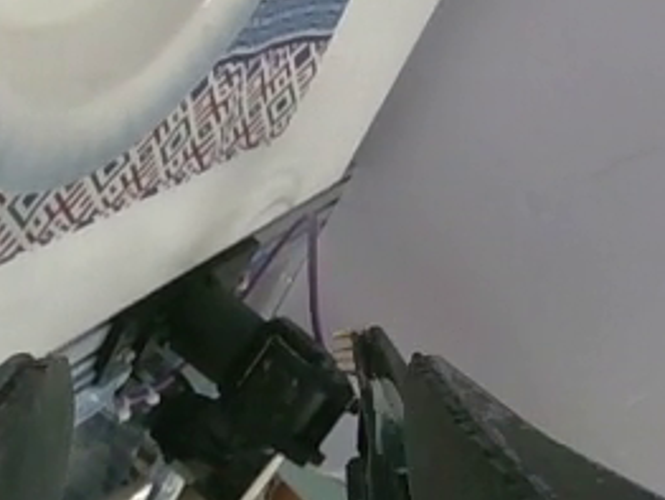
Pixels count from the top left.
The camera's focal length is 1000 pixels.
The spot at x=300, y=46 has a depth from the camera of 0.634 m.
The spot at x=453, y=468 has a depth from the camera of 0.114 m.
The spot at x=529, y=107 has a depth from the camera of 0.926 m.
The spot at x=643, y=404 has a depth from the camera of 0.968 m.
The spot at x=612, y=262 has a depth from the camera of 0.939 m.
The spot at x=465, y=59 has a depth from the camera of 0.930 m.
